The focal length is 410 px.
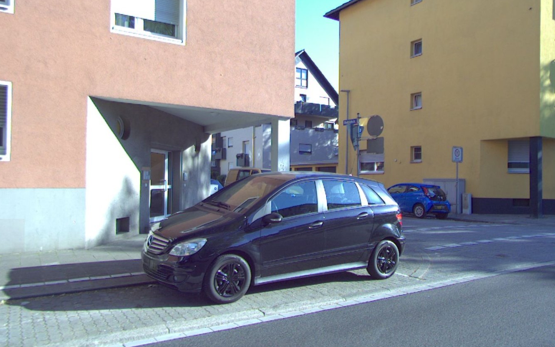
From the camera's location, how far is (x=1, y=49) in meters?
7.21

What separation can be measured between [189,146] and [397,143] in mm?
14493

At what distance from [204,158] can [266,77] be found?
519cm

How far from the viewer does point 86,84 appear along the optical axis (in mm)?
7990

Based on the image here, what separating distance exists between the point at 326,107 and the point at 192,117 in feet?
113

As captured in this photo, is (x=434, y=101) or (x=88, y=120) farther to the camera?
(x=434, y=101)

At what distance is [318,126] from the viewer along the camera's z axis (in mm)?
45452

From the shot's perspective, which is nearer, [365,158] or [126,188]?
[126,188]

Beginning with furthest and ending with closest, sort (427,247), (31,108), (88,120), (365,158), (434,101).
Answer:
(365,158) → (434,101) → (427,247) → (88,120) → (31,108)

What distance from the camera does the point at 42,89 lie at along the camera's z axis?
7.55m

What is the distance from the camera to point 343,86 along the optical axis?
2761cm

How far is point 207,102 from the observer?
9472 mm

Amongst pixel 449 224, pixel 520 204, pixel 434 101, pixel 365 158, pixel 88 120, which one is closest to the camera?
pixel 88 120

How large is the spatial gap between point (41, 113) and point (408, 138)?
19.7 metres

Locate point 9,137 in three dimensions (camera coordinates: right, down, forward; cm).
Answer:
(-497, -65, 728)

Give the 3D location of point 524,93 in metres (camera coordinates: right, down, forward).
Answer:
(10.57, -3.32, 18.48)

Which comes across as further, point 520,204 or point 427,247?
point 520,204

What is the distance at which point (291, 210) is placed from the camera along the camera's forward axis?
6338 mm

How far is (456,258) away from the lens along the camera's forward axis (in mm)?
8329

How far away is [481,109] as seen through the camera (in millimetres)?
19965

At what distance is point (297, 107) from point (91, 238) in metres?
37.1

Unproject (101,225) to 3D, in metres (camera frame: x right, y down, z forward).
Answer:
(-3.81, 1.07, 8.61)

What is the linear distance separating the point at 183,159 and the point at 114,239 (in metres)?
4.37
